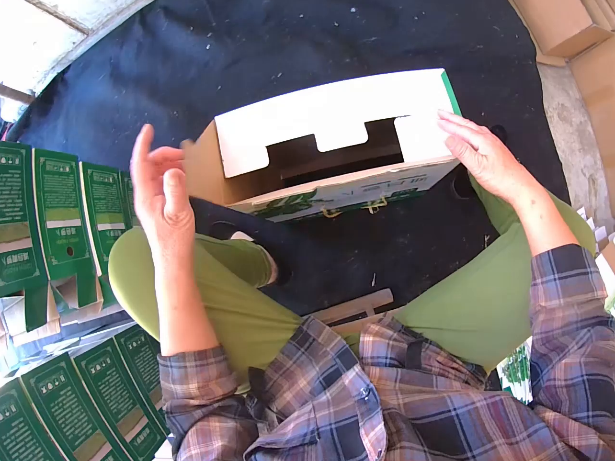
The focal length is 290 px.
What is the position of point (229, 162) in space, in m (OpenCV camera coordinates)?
(-0.114, -0.098, 0.408)

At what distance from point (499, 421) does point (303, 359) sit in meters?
0.270

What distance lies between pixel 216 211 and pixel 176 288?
48.4cm

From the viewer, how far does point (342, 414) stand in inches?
9.11

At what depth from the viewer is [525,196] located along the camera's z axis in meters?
0.253

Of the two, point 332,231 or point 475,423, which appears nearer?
point 475,423

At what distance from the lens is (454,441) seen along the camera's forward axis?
0.561 feet

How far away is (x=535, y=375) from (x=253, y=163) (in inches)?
17.80

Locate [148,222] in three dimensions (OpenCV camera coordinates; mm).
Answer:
(-157, -11, 260)

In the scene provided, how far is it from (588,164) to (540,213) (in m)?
0.769

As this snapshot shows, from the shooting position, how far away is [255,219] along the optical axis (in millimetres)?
739

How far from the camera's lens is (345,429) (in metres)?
0.211

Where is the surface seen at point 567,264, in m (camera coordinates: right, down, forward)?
(0.273, 0.031, 0.219)

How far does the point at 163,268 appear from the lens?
276 mm

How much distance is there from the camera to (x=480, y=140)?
28.5 centimetres

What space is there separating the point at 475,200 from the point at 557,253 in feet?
1.449

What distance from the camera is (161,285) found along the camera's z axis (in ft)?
0.929

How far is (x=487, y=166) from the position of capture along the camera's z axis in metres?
0.277

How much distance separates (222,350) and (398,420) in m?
0.230
